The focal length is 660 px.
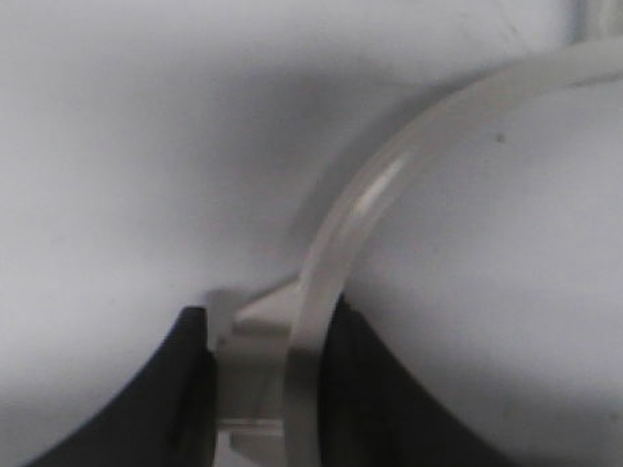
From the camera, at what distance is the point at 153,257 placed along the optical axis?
0.425 ft

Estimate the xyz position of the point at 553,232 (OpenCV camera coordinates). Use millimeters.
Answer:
(49, 0, 139)

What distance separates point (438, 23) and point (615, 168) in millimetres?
47

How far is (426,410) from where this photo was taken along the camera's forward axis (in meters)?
0.09

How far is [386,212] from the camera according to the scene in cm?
13.4

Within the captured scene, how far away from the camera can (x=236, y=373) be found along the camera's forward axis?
12.2 cm

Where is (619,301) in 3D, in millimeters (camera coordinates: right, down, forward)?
(64, 14, 143)

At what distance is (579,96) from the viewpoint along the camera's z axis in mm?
136

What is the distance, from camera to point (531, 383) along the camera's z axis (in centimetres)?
14.2

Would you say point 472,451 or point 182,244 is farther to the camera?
point 182,244

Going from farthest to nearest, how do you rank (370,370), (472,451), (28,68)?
1. (28,68)
2. (370,370)
3. (472,451)

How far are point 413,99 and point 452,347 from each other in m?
0.05

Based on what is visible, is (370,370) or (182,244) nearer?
(370,370)

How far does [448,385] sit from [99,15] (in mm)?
101

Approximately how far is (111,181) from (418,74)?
0.211 ft

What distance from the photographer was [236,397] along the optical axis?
123 millimetres

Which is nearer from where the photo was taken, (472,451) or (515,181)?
(472,451)

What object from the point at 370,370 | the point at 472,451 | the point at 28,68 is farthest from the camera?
the point at 28,68

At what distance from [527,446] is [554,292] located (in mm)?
33

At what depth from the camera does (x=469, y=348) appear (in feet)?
0.46

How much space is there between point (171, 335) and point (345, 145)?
0.165 ft

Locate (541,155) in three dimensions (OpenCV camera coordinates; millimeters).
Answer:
(46, -16, 137)

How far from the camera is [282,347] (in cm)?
12.4
